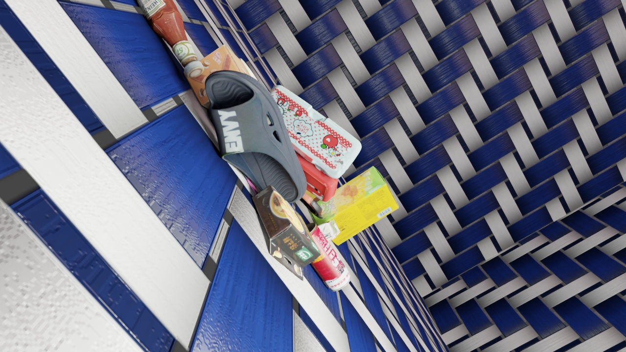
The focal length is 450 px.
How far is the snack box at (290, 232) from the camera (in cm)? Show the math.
Opposite edges: (252, 197), (303, 278)
Physical span ~ 16.1 cm
Span in the image = sqrt((303 - 252)**2 + (278 - 197)**2) = 96 px
Distance = focal length * physical span / span in the image = 450 * 16.1 / 96 = 75.5 cm
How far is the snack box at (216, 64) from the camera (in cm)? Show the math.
Opposite edges: (193, 91), (243, 60)
Physical span ~ 11.1 cm
Span in the image = sqrt((243 - 193)**2 + (91 - 60)**2) = 59 px
Distance = focal length * physical span / span in the image = 450 * 11.1 / 59 = 84.7 cm
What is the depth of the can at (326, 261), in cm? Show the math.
Opposite edges: (307, 225), (346, 286)
Physical span ~ 13.9 cm
Span in the image = sqrt((346 - 307)**2 + (286 - 225)**2) = 72 px
Distance = focal length * physical span / span in the image = 450 * 13.9 / 72 = 86.9 cm
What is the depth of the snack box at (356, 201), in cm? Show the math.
Opposite edges: (316, 224), (385, 180)
Physical span ~ 22.0 cm
Span in the image = sqrt((385 - 316)**2 + (224 - 180)**2) = 82 px
Distance = focal length * physical span / span in the image = 450 * 22.0 / 82 = 120.7 cm
